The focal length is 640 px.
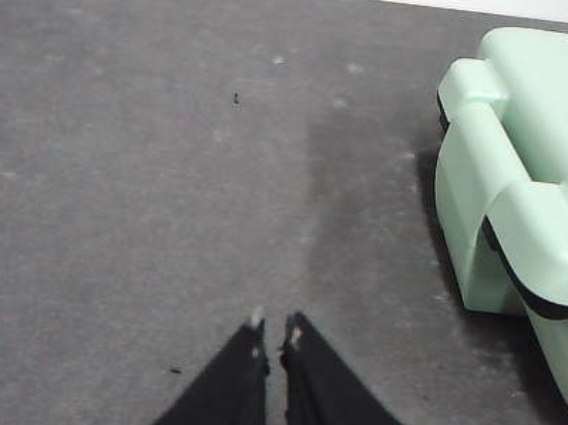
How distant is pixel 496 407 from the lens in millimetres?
265

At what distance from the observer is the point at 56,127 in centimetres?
39.5

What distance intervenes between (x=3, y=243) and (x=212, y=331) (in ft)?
0.367

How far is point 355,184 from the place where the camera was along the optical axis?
384mm

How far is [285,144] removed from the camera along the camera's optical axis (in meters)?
0.412

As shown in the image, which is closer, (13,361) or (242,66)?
(13,361)

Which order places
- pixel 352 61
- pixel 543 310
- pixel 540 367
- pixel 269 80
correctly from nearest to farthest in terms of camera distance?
pixel 543 310 → pixel 540 367 → pixel 269 80 → pixel 352 61

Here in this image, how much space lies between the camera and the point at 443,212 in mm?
336

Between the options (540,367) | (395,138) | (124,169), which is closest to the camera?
(540,367)

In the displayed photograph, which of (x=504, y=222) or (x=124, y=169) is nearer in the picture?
(x=504, y=222)

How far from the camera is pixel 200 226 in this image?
0.334 meters

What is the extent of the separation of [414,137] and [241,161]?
128 mm

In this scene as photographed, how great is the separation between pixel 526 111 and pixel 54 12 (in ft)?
1.362

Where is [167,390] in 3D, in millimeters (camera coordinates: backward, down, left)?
(-252, 68, 45)

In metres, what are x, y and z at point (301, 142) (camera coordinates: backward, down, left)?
(-0.416, -0.045, -0.011)

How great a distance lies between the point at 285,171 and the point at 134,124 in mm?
104

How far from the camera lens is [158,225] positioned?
331mm

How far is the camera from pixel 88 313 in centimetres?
27.8

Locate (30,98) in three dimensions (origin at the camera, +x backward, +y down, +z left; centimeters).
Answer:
(-42.0, -7.5, 16.6)

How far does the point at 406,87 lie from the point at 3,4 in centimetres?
35.1

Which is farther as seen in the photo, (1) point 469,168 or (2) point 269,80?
(2) point 269,80

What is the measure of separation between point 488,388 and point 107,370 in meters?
0.155

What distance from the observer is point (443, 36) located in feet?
2.008
